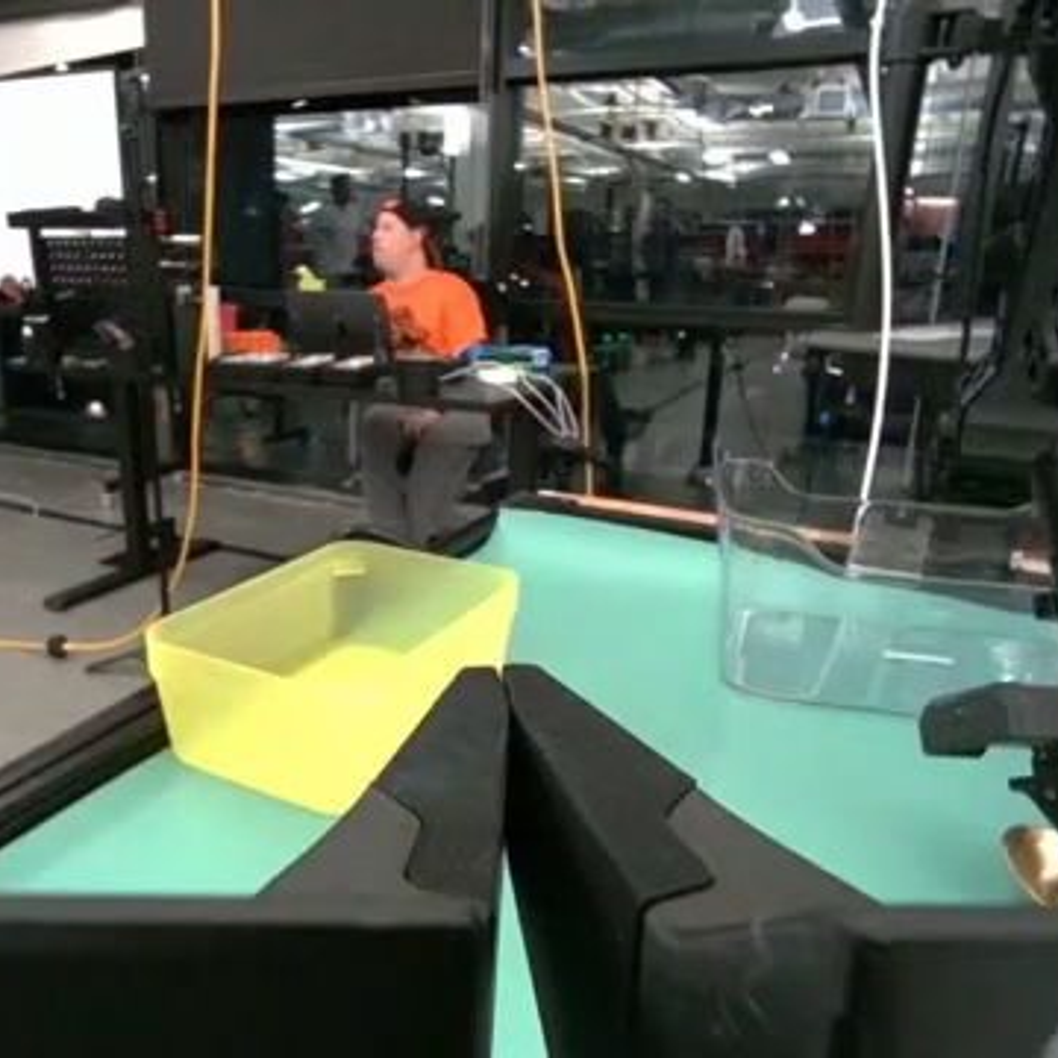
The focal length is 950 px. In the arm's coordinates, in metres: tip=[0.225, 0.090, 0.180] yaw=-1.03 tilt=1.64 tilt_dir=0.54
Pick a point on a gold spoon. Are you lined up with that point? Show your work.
Gold spoon: at (1053, 877)
Spot straight below the gripper: below the image
Error right in the image ≈ 0.247 m
Error up in the image ≈ 0.218 m
Image right, in the arm's axes = (cos(yaw), sin(yaw)) = (cos(-1.03), sin(-1.03)) = (0.515, -0.857)
Image up, in the arm's axes = (-sin(yaw), cos(yaw)) = (0.857, 0.515)
Move = error right × image right + error up × image up = 0.247 × (0.515, -0.857) + 0.218 × (0.857, 0.515) = (0.314, -0.099) m
Target = tip + move = (0.225, 0.090) + (0.314, -0.099) = (0.539, -0.009) m
Length of the move = √(0.314² + (-0.099)²) = 0.329 m
Lined up (within 0.02 m)? 0.329 ≥ 0.02, so no
